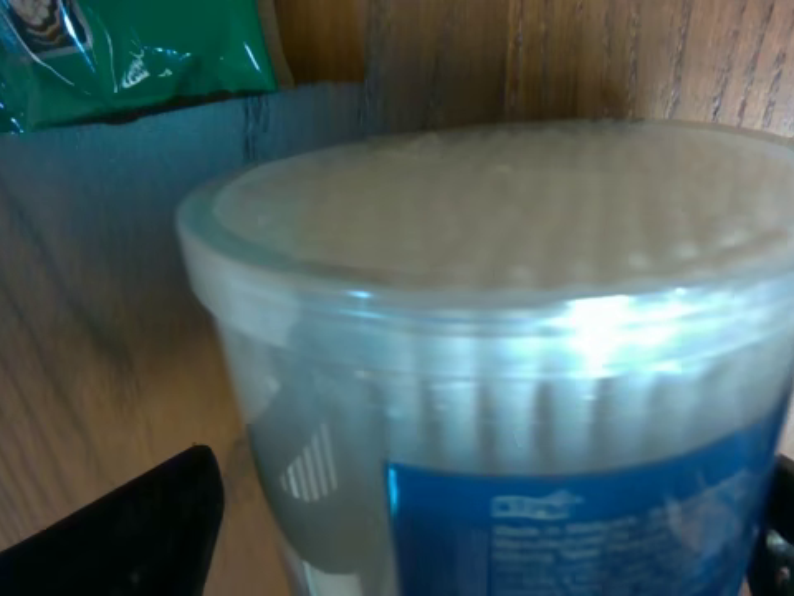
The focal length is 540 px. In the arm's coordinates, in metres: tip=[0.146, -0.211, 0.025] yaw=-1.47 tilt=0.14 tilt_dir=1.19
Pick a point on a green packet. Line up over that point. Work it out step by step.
Green packet: pixel (52, 63)
Where the gripper would land: (484, 383)
Error right in the image ≈ -0.077 m
Error up in the image ≈ 0.071 m
Image right, in the arm's axes = (cos(yaw), sin(yaw)) = (cos(-1.47), sin(-1.47)) = (0.101, -0.995)
Image up, in the arm's axes = (-sin(yaw), cos(yaw)) = (0.995, 0.101)
Move = error right * image right + error up * image up = -0.077 * (0.101, -0.995) + 0.071 * (0.995, 0.101) = (0.063, 0.084) m
Goal = tip + move = (0.146, -0.211) + (0.063, 0.084) = (0.209, -0.127) m
Length of the move = sqrt(0.063^2 + 0.084^2) = 0.105 m
Lined up before the move (within 0.02 m)? 0.105 >= 0.02, so no
